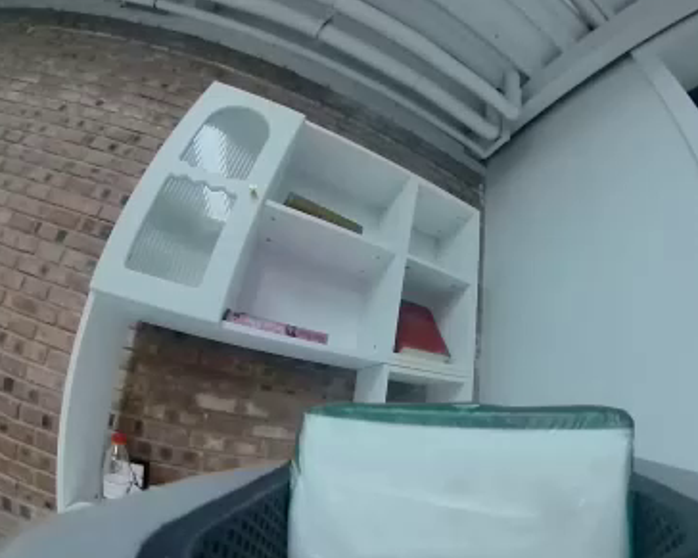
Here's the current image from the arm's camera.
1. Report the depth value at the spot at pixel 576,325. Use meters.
0.812 meters from the camera.
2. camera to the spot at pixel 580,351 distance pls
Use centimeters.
About 76.4 centimeters.
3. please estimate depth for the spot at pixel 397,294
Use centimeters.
Looks like 80.5 centimeters.
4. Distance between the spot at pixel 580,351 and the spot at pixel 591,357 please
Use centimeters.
It's about 5.2 centimeters.
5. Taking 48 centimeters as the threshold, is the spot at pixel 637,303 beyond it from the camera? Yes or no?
Yes
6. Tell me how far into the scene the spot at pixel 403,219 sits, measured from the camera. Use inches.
The depth is 36.2 inches.
